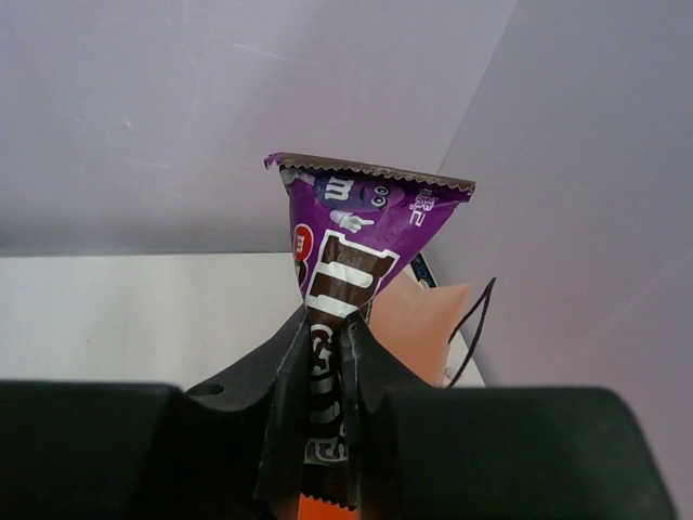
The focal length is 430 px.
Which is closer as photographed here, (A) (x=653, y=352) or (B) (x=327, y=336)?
(B) (x=327, y=336)

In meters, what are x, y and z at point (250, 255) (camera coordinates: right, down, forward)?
(-0.167, -0.020, 0.738)

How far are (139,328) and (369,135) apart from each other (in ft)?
1.47

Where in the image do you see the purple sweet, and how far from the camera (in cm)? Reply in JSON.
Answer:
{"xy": [356, 233], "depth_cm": 12.1}

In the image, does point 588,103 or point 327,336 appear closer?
point 327,336

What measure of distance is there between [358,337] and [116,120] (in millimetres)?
579

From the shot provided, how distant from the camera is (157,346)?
583mm

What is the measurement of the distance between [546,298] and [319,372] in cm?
52.2

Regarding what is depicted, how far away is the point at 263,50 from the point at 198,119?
13.1 centimetres

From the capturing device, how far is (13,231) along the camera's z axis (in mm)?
637

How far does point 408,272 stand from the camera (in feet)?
2.63

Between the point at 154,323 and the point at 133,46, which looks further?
the point at 154,323

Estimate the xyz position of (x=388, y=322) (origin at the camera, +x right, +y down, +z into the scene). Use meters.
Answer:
(0.036, 0.049, 0.375)

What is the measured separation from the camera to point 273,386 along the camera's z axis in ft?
0.26

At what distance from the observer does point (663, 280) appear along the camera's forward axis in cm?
42.1

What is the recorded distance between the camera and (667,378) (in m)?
0.42

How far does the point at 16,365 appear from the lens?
0.52m

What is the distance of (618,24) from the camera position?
44.9cm
